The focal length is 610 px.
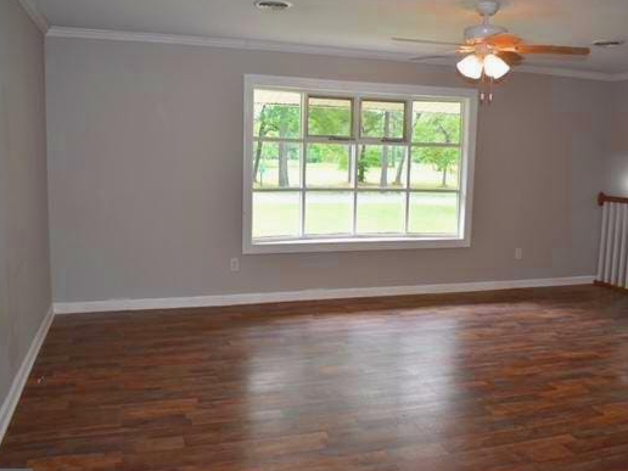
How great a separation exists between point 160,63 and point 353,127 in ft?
6.30

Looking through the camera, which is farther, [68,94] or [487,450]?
[68,94]

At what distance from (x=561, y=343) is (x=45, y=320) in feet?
13.4

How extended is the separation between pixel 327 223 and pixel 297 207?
1.18ft

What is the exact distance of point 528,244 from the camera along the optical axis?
6.71 meters

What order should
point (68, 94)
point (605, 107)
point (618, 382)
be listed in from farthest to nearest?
point (605, 107) > point (68, 94) > point (618, 382)

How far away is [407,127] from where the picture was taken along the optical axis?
20.3ft

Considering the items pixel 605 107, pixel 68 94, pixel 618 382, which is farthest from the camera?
pixel 605 107

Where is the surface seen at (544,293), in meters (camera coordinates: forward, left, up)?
(6.52, -2.49, -0.63)

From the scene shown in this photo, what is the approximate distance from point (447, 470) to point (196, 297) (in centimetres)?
336

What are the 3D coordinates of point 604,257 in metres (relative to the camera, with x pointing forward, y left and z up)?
(7.03, -3.39, -0.26)

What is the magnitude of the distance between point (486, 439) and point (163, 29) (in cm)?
394

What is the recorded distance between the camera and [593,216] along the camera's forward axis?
23.0 feet

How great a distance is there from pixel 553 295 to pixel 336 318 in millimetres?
2606

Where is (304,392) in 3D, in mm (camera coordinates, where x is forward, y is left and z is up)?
(3713, 56, -962)

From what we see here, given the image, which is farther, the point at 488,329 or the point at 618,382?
the point at 488,329

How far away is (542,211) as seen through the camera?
673cm

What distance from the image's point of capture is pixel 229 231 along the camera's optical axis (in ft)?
18.7

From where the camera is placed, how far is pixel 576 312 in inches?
228

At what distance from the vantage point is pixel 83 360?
4.18 metres

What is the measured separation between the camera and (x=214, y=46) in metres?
5.42

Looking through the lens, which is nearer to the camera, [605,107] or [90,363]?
[90,363]

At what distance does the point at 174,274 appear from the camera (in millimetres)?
5581
